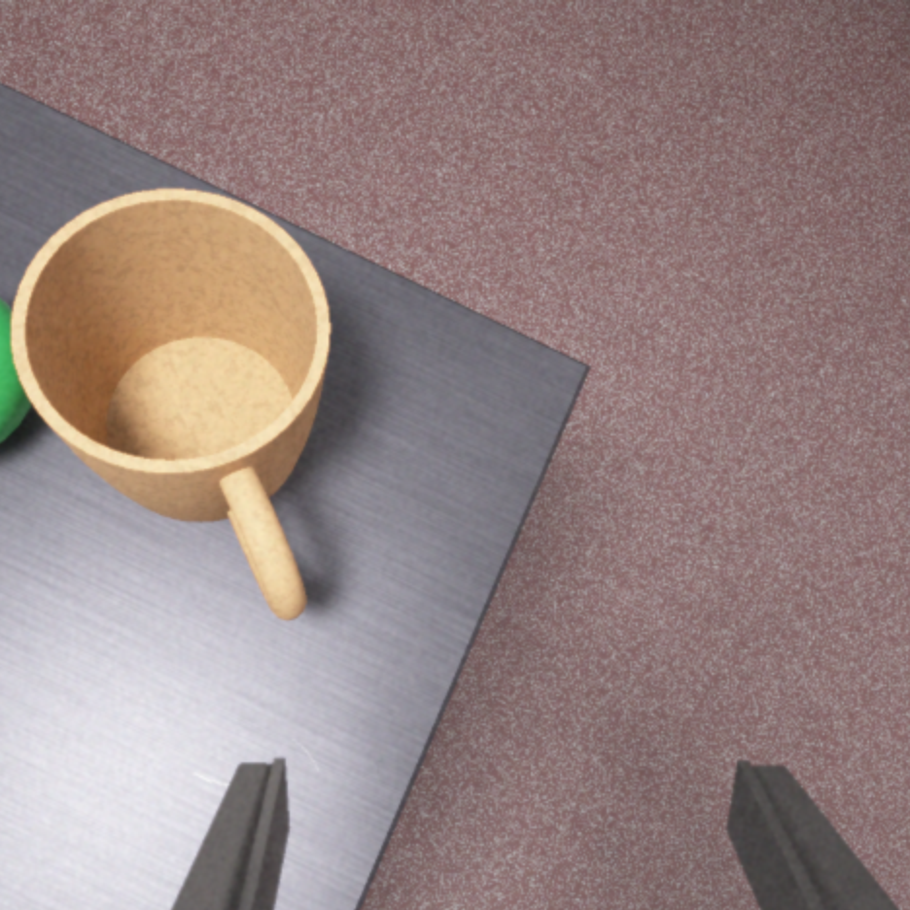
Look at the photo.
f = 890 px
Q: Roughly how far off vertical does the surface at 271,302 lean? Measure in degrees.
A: About 4 degrees.
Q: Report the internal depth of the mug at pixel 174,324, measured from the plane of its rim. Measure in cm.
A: About 7.6 cm.
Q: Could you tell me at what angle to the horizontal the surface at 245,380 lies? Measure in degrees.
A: About 0 degrees.
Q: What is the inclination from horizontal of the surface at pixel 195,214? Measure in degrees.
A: About 90 degrees.
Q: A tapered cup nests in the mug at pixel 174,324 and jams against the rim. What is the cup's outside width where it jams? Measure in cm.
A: About 7.2 cm.
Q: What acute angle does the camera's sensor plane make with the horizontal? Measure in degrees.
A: About 20 degrees.
